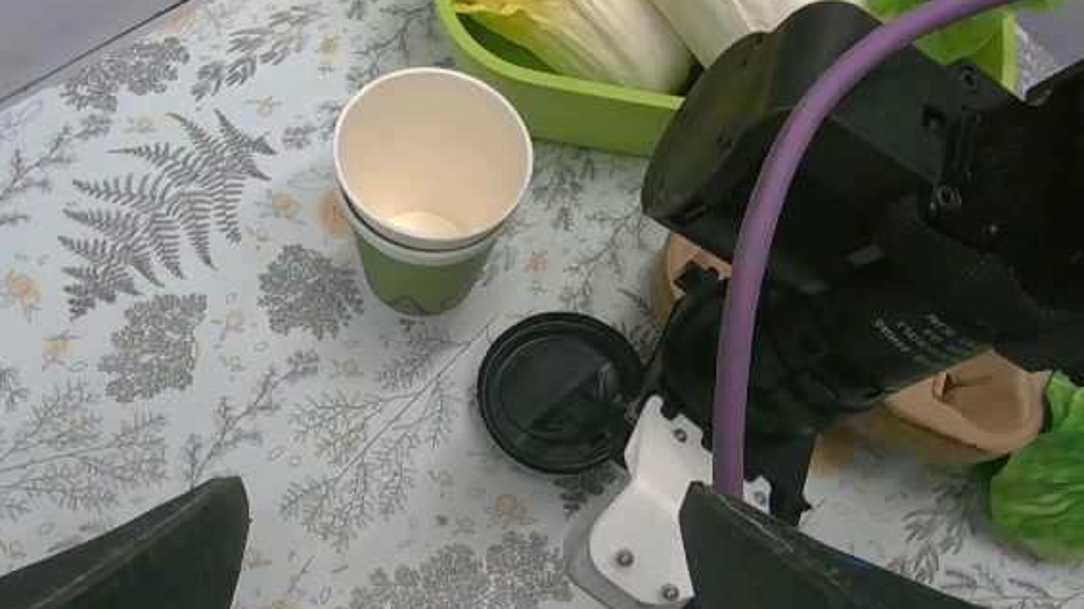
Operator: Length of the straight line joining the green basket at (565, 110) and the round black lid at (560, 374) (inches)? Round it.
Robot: 6
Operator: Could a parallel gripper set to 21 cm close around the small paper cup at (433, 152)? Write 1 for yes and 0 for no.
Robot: 1
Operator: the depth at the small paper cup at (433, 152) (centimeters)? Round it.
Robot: 38
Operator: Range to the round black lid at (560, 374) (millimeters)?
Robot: 429
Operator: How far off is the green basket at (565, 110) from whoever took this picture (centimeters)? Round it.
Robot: 43
